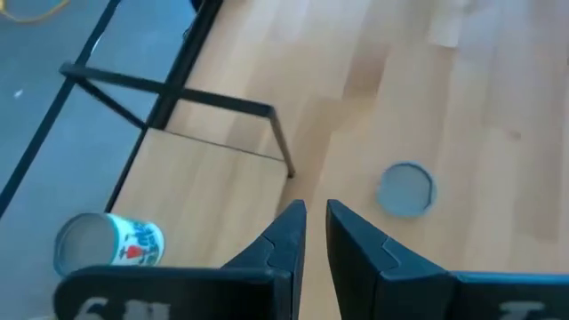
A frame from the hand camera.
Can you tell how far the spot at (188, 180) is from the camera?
~35.4 centimeters

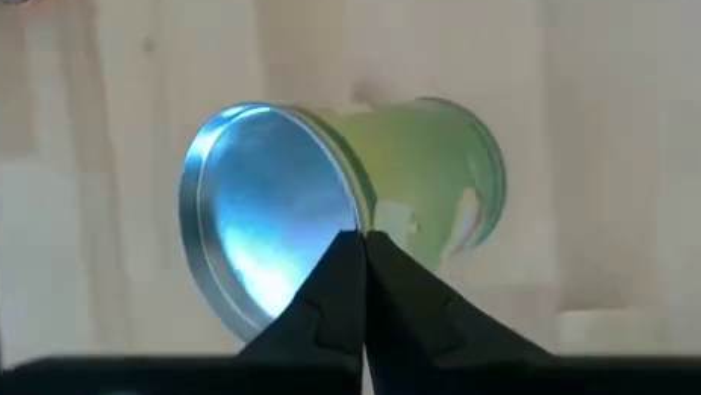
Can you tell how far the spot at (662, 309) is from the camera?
~25.4 centimeters

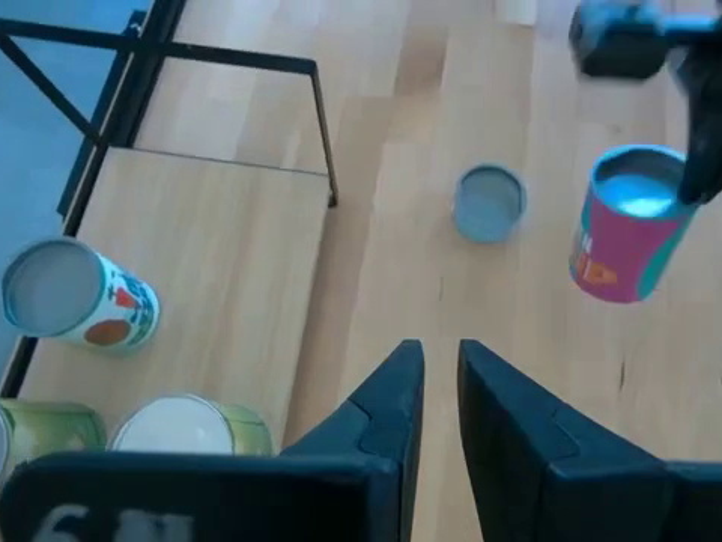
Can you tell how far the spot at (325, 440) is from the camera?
~6.2 centimeters

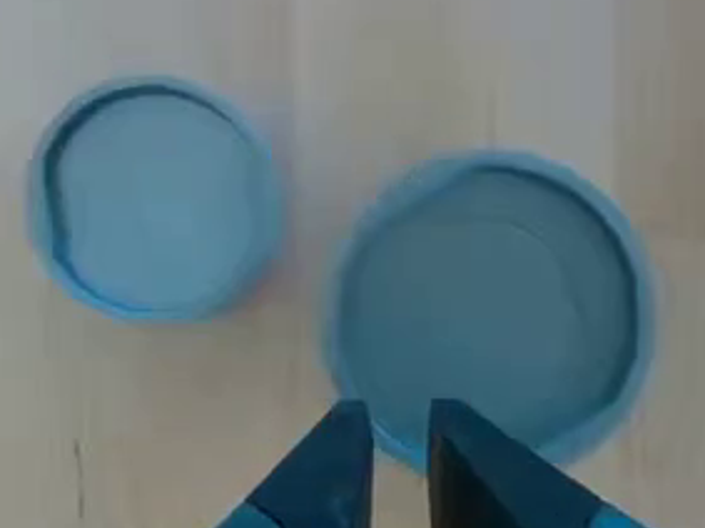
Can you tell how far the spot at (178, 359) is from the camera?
~23.8 centimeters

